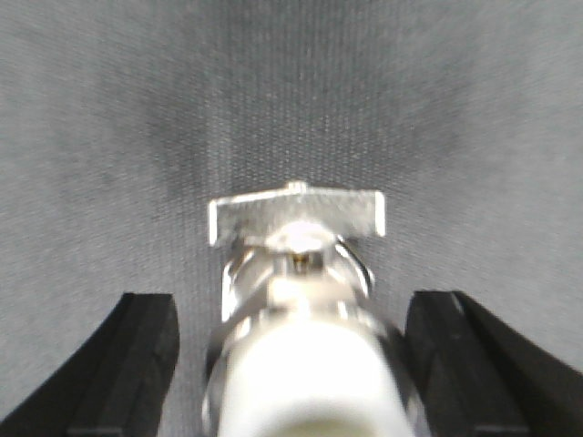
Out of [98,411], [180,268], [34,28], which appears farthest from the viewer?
[180,268]

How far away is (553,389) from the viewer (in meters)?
0.07

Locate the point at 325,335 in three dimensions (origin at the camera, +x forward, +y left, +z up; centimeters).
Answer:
(9.3, -0.7, -2.7)

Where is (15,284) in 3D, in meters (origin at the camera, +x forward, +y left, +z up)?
(0.173, 0.105, -0.031)

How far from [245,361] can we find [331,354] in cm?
1.8

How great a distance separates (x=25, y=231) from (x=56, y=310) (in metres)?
0.03

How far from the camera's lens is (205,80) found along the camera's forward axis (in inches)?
6.14

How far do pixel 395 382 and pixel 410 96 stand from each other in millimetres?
105

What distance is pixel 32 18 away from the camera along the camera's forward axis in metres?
0.15

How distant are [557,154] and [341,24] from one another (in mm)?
98

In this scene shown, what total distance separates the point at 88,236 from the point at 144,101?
55 millimetres

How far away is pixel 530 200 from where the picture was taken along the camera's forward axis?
0.590ft

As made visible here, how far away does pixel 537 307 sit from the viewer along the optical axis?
0.636 ft

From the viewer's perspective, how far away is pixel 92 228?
16.8 centimetres

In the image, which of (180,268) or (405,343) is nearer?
(405,343)

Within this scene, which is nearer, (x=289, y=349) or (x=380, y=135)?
(x=289, y=349)

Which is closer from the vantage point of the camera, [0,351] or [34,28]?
[34,28]

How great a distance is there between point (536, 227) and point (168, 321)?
5.98 inches

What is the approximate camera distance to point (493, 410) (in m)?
0.07

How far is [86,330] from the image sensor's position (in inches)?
7.09

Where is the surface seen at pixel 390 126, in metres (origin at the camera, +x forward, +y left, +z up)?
(0.166, -0.037, 0.029)

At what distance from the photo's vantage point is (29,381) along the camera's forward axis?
0.607 ft

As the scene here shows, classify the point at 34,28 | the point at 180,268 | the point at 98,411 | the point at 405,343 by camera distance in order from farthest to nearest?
the point at 180,268
the point at 34,28
the point at 405,343
the point at 98,411
